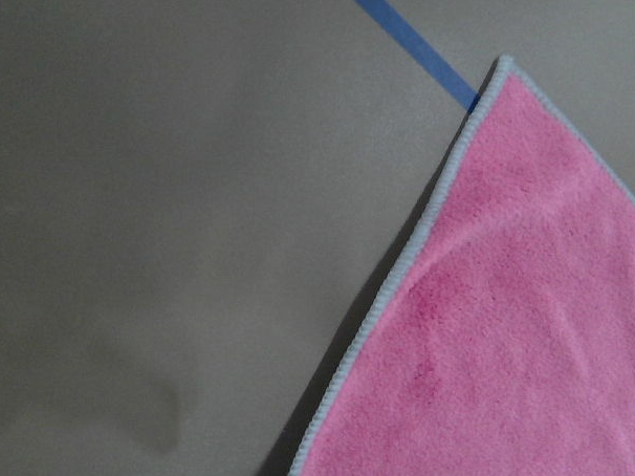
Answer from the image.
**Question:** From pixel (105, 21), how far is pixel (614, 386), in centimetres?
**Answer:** About 29.7 centimetres, straight-line.

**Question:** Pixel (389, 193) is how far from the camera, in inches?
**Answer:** Maybe 8.1 inches.

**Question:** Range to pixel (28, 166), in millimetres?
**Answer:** Maybe 150 millimetres.

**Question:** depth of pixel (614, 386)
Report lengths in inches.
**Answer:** It's 10.4 inches away.

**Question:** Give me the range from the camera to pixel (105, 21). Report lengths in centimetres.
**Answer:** I'd say 15.7 centimetres.

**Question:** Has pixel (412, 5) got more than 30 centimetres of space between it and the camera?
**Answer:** no

